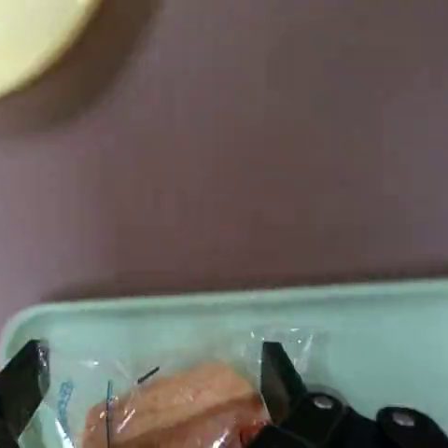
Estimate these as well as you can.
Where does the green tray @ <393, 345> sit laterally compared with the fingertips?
Right: 10.3cm.
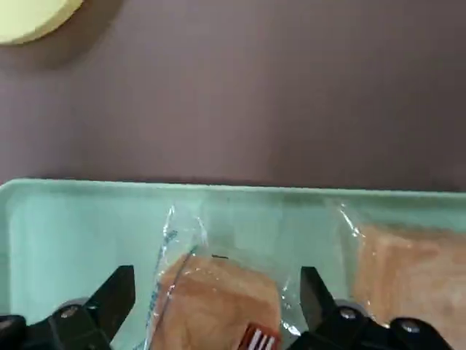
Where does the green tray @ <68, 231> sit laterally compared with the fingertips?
Left: 12.5cm.
